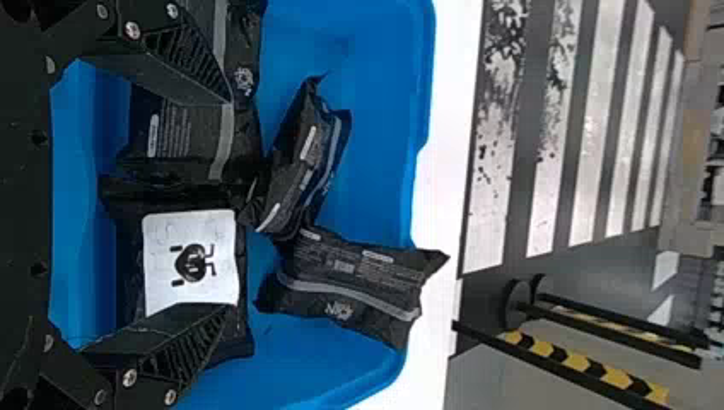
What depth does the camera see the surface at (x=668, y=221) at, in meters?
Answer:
5.353 meters.
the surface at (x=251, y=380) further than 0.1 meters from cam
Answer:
Yep.
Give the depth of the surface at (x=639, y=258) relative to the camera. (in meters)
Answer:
4.546 meters.
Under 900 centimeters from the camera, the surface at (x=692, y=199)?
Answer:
Yep.
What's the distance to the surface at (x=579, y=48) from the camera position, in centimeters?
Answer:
255.9 centimeters.
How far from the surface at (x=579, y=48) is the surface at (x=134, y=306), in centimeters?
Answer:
308.7 centimeters.
